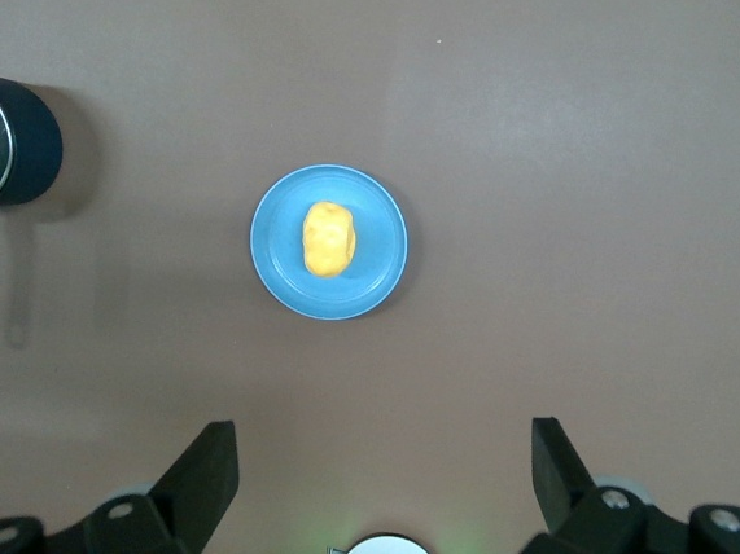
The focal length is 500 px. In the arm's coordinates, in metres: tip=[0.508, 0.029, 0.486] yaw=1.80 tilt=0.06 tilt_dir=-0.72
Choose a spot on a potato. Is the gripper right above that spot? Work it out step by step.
Potato: at (329, 238)
Going straight down, the gripper lands at: (424, 234)
Gap right in the image: about -0.110 m
Gap up in the image: about 0.004 m
Image right, in the arm's axes = (cos(yaw), sin(yaw)) = (cos(1.80), sin(1.80)) = (-0.227, 0.974)
Image up, in the arm's axes = (-sin(yaw), cos(yaw)) = (-0.974, -0.227)
Move = gap right * image right + gap up * image up = -0.110 * (-0.227, 0.974) + 0.004 * (-0.974, -0.227) = (0.021, -0.108) m
Target = tip + move = (0.508, 0.029) + (0.021, -0.108) = (0.529, -0.079) m
Distance to move = sqrt(0.021^2 + (-0.108)^2) = 0.110 m
Lined up (within 0.02 m)? 0.110 >= 0.02, so no
